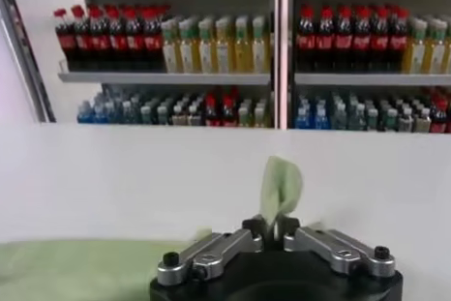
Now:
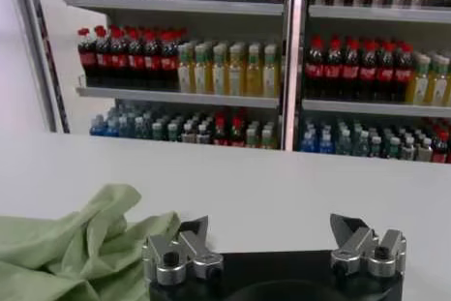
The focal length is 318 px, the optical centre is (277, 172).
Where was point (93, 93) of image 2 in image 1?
[77, 78]
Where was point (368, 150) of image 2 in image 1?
[364, 123]
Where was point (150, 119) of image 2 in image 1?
[138, 103]
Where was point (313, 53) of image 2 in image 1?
[303, 24]
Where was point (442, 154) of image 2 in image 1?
[441, 124]
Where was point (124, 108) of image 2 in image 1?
[111, 93]
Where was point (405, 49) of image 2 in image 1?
[401, 15]
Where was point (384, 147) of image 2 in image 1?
[381, 119]
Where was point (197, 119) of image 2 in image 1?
[188, 100]
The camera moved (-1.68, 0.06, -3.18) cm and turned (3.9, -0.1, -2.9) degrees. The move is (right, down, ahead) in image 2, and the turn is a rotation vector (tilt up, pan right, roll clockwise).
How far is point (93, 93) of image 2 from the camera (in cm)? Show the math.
Same point in image 1: (77, 78)
Lens distortion: small
Without the rotation = (77, 78) rotated by (-3.9, 0.1, 2.9) degrees = (86, 91)
Disparity in x = 86 − 93 = -7 px, too small to triangulate
Estimated depth ≈ 135.4 cm
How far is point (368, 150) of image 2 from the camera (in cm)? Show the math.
Same point in image 1: (364, 123)
Lens distortion: small
Without the rotation = (364, 123) rotated by (-3.9, 0.1, 2.9) degrees = (366, 149)
Disparity in x = 366 − 368 = -2 px, too small to triangulate
Estimated depth ≈ 137.0 cm
